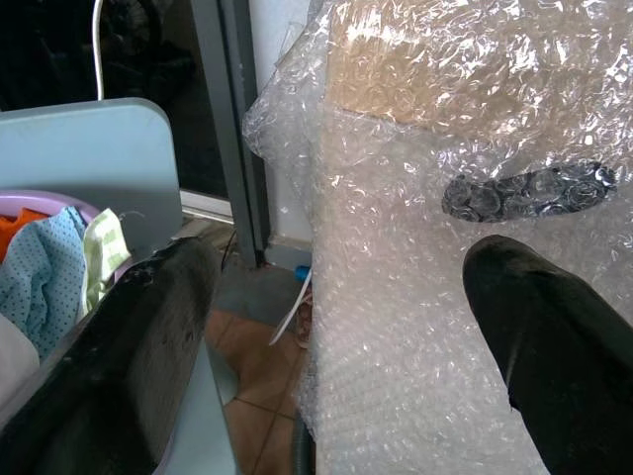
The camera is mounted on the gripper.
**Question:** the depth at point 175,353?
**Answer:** About 7.5 cm

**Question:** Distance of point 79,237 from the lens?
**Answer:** About 36.0 cm

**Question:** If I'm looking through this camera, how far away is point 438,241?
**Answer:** About 16.0 cm

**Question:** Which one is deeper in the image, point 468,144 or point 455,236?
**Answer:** Point 455,236

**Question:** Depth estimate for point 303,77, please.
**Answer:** About 16.0 cm

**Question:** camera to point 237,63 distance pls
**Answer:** About 72.9 cm

